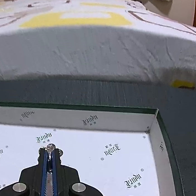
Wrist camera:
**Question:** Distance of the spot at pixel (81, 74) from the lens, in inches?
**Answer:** ~13.4 inches.

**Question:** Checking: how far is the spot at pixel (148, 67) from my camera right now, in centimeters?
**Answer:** ~34.4 centimeters.

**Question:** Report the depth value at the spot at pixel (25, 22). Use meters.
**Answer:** ~0.378 meters.

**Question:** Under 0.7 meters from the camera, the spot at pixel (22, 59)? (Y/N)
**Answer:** Y.

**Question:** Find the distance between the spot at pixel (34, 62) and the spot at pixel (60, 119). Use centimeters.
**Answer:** ~19.1 centimeters.

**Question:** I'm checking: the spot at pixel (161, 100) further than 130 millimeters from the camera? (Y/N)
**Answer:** Y.

